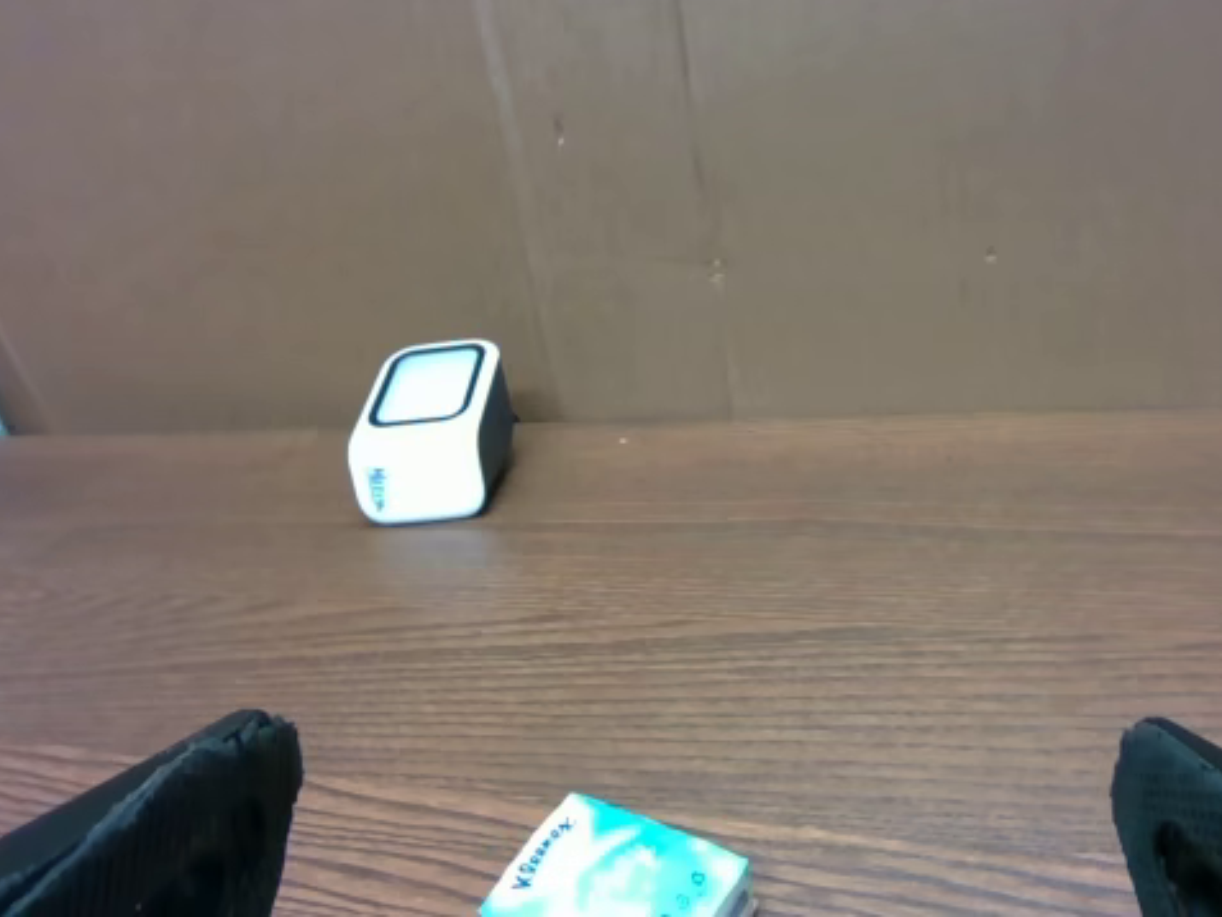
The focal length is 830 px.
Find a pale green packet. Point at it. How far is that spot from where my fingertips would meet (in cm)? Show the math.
Where the fingertips would meet: pixel (718, 757), depth ≈ 9.5 cm
Pale green packet: pixel (605, 864), depth ≈ 26.5 cm
Forward = object depth - fingertip depth = 26.5 - 9.5 = 17.0 cm
Right of the fingertips ≈ -3.6 cm
Down from the fingertips ≈ 9.7 cm
Distance = √(forward² + right² + down²) = √(17.0² + (-3.6)² + 9.7²) = 19.9 cm
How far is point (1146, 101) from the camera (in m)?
0.494
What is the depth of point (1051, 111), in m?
0.510
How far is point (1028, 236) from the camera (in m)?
0.546
